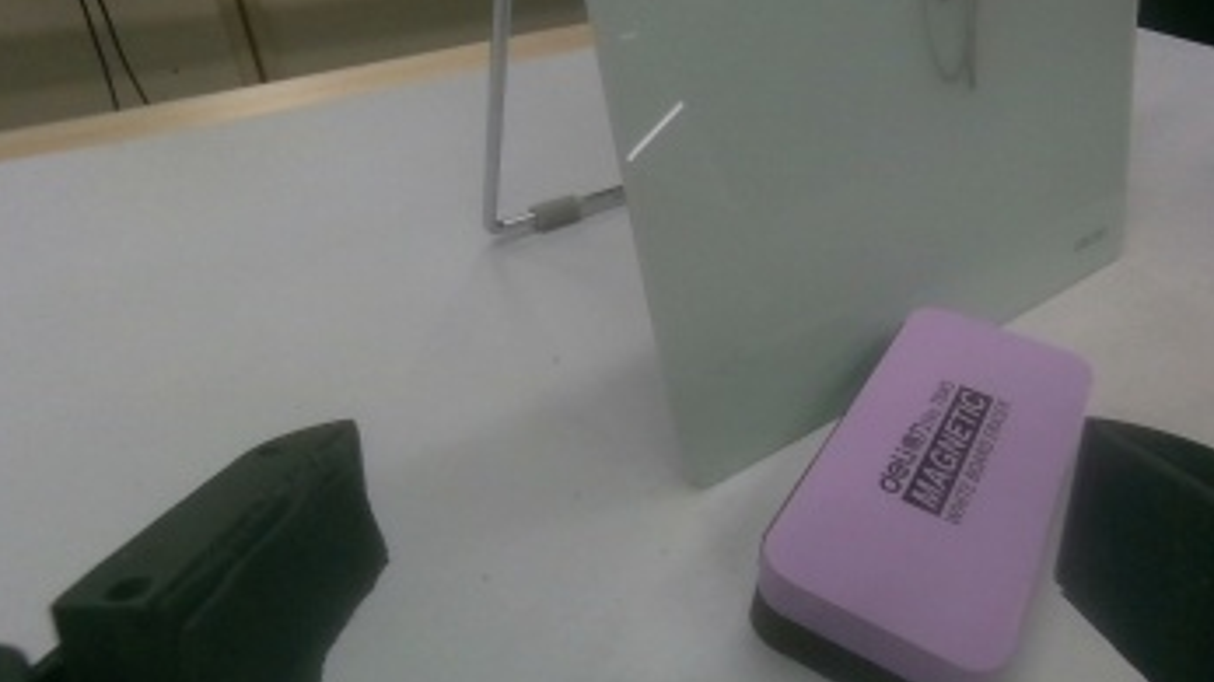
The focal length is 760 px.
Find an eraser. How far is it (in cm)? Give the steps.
Position in the image: (911, 533)
Edges: (822, 448), (1039, 561)
Span in the image = sqrt((1039 - 822)^2 + (561 - 448)^2) = 245 px
Physical span: about 5.0 cm
Distance = focal length * physical span / span in the image = 760 * 5.0 / 245 = 15.5 cm
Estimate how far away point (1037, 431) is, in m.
0.184
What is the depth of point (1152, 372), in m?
0.243
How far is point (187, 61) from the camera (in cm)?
123.9
